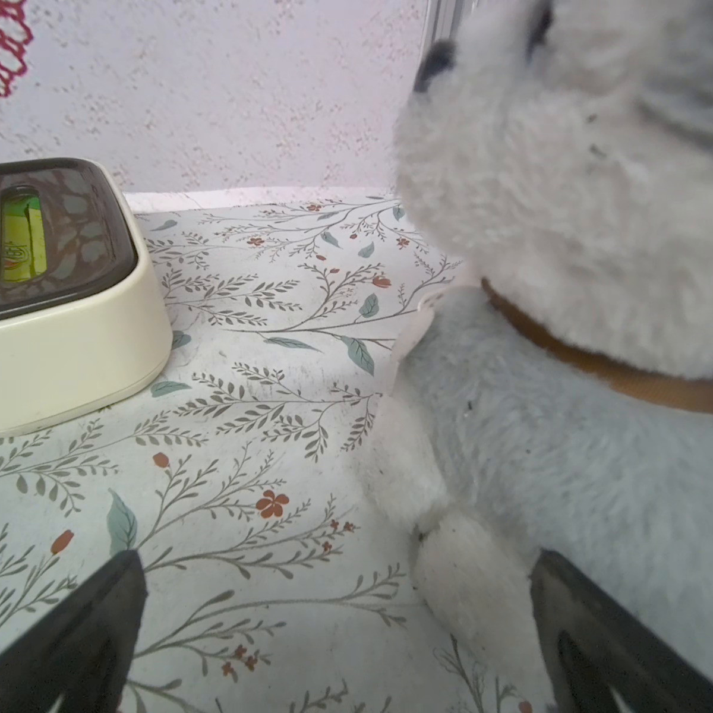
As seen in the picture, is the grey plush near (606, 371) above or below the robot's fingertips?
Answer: above
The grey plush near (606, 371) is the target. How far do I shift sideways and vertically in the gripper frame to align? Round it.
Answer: right 6 cm, then up 4 cm
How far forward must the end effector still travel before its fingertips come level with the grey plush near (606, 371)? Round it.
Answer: about 2 cm
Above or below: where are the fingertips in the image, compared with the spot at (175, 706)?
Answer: above
